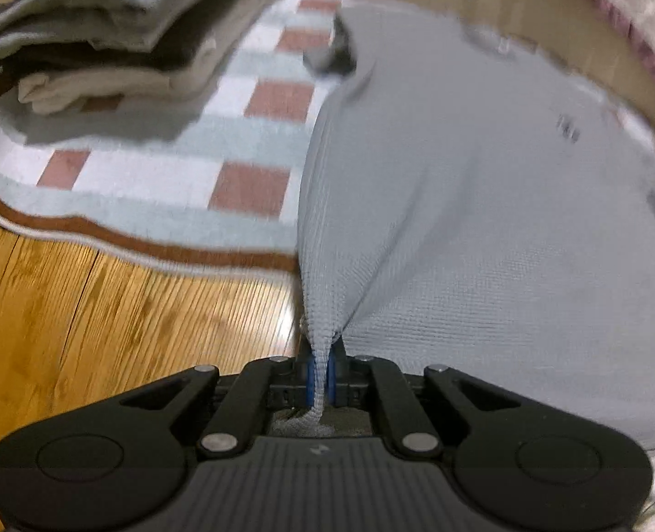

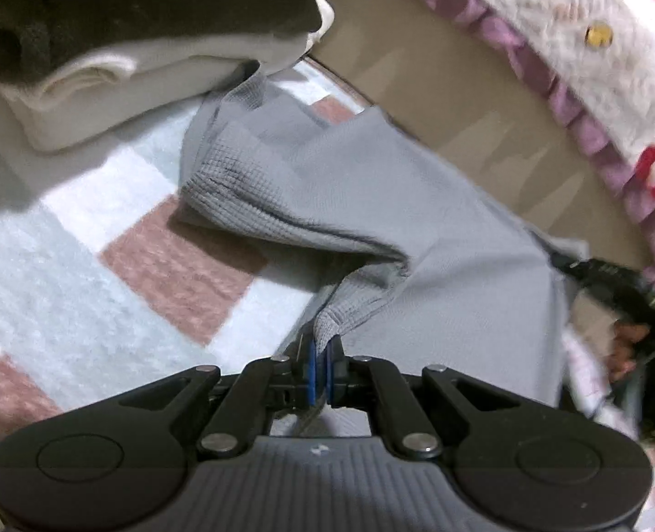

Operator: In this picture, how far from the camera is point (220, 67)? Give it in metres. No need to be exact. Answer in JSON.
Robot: {"answer_m": 0.24}
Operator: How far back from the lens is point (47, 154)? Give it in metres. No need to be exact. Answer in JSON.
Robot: {"answer_m": 0.14}
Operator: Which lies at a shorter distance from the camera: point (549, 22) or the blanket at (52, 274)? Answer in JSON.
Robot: {"answer": "blanket at (52, 274)"}
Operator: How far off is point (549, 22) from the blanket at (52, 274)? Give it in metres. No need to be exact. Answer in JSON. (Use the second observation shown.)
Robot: {"answer_m": 0.51}
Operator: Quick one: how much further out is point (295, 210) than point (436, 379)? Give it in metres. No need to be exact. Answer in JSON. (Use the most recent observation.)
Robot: {"answer_m": 0.09}
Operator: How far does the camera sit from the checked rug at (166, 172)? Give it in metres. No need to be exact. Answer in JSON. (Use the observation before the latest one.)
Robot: {"answer_m": 0.31}
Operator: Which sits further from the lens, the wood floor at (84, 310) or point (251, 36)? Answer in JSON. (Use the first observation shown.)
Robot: {"answer": "point (251, 36)"}
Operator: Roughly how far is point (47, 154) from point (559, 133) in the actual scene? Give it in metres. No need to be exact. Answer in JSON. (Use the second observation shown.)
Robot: {"answer_m": 0.52}
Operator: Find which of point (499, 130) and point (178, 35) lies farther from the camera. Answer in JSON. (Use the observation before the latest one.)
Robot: {"answer": "point (499, 130)"}
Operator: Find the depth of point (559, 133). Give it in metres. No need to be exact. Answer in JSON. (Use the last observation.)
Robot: {"answer_m": 0.35}
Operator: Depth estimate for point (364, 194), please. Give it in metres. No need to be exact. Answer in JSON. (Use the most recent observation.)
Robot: {"answer_m": 0.22}
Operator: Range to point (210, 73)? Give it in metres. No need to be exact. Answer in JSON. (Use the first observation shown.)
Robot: {"answer_m": 0.34}
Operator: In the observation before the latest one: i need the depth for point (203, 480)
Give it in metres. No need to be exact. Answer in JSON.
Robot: {"answer_m": 0.05}
